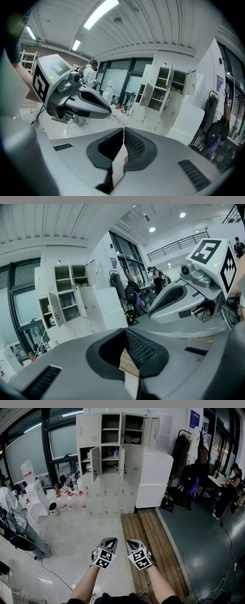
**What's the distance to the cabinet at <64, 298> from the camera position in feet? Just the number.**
3.4

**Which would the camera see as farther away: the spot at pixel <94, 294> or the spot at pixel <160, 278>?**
spot at pixel <160, 278>

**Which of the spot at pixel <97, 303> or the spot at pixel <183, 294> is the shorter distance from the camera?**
spot at pixel <183, 294>

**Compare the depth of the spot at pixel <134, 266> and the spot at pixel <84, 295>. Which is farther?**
spot at pixel <134, 266>

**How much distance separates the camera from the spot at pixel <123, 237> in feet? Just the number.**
11.6

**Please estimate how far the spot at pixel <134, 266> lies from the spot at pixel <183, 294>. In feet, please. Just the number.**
14.8

